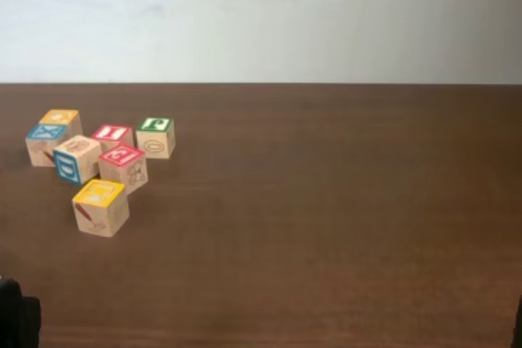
- Using clock directions with 12 straight ahead, is the yellow-faced cube at (100,203) nearer 9 o'clock or 3 o'clock for someone in front of the camera facing it?
A) 9 o'clock B) 3 o'clock
- B
- Would the yellow-faced cube at (100,203) be cut away before the middle if you cropped the photo bit by bit from its right side?
A) yes B) no
- B
